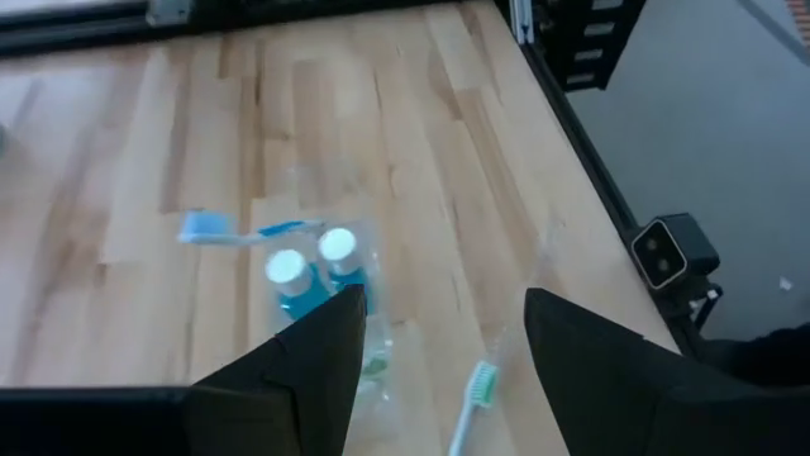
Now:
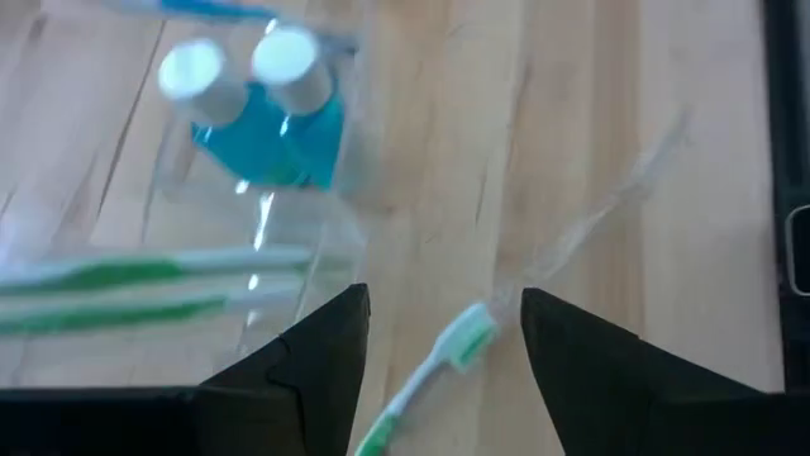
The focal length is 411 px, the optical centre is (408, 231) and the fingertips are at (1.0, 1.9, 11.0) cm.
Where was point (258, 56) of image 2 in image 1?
[323, 248]
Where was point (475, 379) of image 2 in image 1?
[498, 417]
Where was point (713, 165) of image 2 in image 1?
[581, 231]
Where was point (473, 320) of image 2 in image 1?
[483, 369]
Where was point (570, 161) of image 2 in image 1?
[500, 251]
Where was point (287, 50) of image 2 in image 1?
[339, 240]
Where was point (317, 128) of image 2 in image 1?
[356, 279]
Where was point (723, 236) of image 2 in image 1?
[604, 271]
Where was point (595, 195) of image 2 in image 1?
[524, 268]
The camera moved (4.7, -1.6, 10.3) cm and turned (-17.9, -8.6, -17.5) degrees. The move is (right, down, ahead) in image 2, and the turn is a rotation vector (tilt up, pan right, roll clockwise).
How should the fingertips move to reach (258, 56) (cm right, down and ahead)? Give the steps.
Same point in image 1: (323, 248)
Lens distortion: small
With the camera's turn undone = (323, 248) rotated by (17.9, 8.6, 17.5) degrees = (402, 101)
Shift in x = 402 - 258 = 144 px
Pixels from centre = 402 - 408 = -6 px
Depth = (focal length × move right - pixels from centre × move ahead) / shift = (411 × 4.7 - (-6) × 10.3) / 144 = (1931.7 - (-61.8)) / 144 = 1993.5 / 144 = 13.8 cm
Right of the camera = (x - centre x) × depth / focal length = (258 - 408) × 13.8 / 411 = -5.0 cm
Down from the camera = (y - centre y) × depth / focal length = (56 - 231) × 13.8 / 411 = -5.9 cm
Offset = (right, down, depth) - fingertips = (-5.0, -5.9, 13.8) - (1.0, 1.9, 11.0) = (-6.0, -7.8, 2.8) cm
Is that point where the fingertips would close? no
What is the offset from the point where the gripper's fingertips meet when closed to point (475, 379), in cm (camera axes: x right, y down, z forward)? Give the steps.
Same point in image 1: (498, 417)
Lens distortion: small
With the camera's turn undone = (498, 417) rotated by (17.9, 8.6, 17.5) degrees = (514, 308)
Shift in y = 308 - 379 = -71 px
Pixels from centre = 308 - 231 = 77 px
Depth = (focal length × move down - pixels from centre × move ahead) / shift = (411 × (-1.6) - 77 × 10.3) / (-71) = (-657.6 - 793.1) / (-71) = -1450.7 / (-71) = 20.4 cm
Right of the camera = (x - centre x) × depth / focal length = (475 - 408) × 20.4 / 411 = 3.3 cm
Down from the camera = (y - centre y) × depth / focal length = (379 - 231) × 20.4 / 411 = 7.3 cm
Offset = (right, down, depth) - fingertips = (3.3, 7.3, 20.4) - (1.0, 1.9, 11.0) = (2.3, 5.4, 9.4) cm
Is that point where the fingertips would close? no
